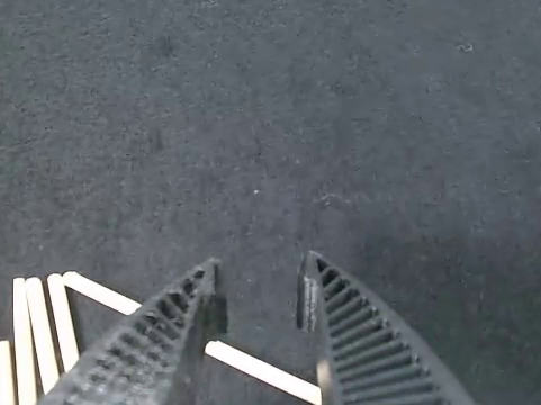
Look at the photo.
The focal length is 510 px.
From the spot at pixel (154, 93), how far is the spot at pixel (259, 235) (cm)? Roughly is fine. Somewhere around 8 cm.
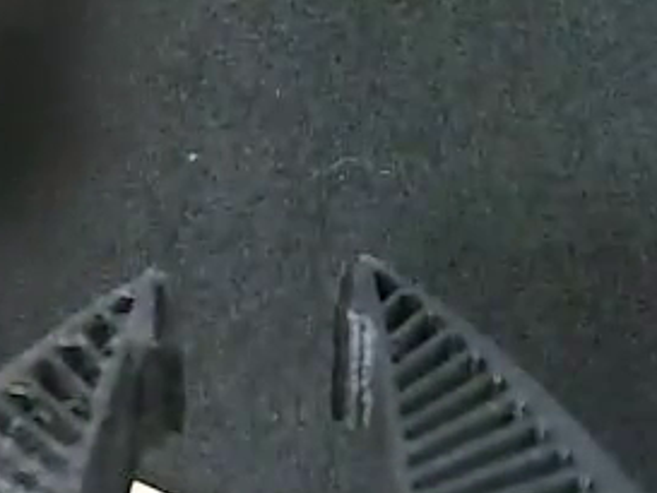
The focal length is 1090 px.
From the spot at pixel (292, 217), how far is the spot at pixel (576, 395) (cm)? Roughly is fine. Somewhere around 6 cm.
